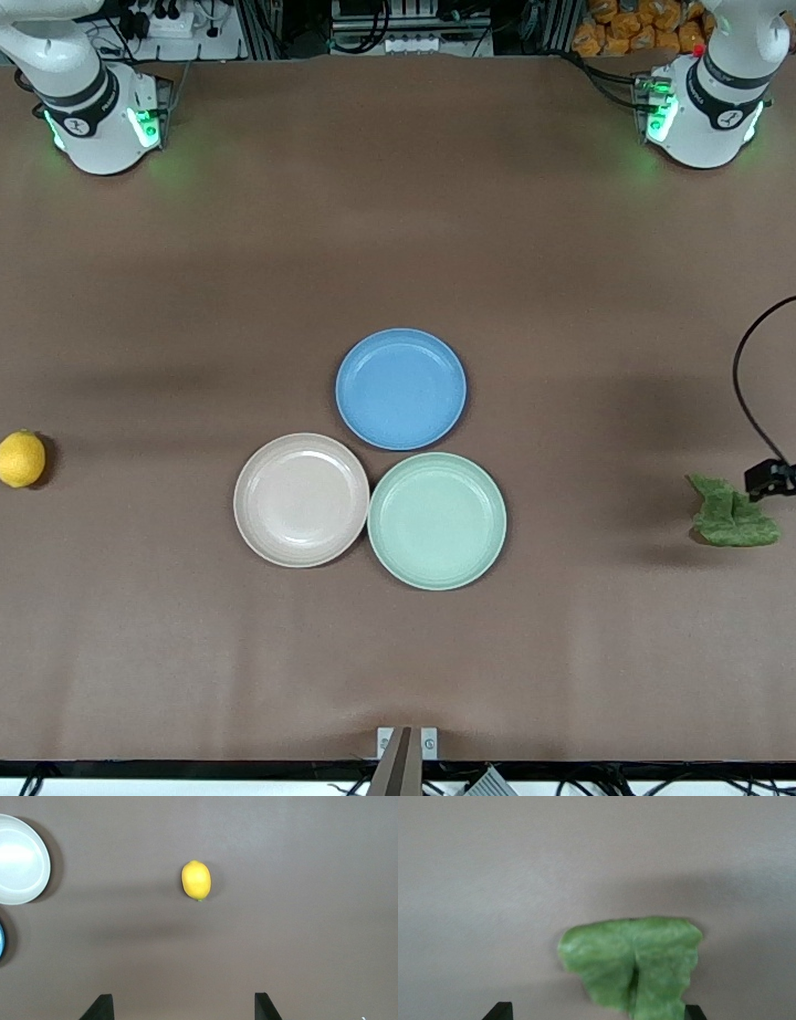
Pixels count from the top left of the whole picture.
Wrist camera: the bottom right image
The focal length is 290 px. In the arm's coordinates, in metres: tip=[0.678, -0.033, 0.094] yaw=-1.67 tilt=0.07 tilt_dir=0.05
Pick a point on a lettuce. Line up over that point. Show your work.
Lettuce: pixel (634, 969)
Where the gripper would land: (606, 978)
Gap right in the image: about 0.024 m
Gap up in the image: about 0.007 m
Image right, in the arm's axes = (cos(yaw), sin(yaw)) = (cos(-1.67), sin(-1.67)) = (-0.099, -0.995)
Image up, in the arm's axes = (-sin(yaw), cos(yaw)) = (0.995, -0.099)
Move = gap right * image right + gap up * image up = 0.024 * (-0.099, -0.995) + 0.007 * (0.995, -0.099) = (0.005, -0.025) m
Target = tip + move = (0.678, -0.033) + (0.005, -0.025) = (0.683, -0.058) m
Length of the move = sqrt(0.005^2 + (-0.025)^2) = 0.025 m
Already lined up (within 0.02 m)? 0.025 >= 0.02, so no
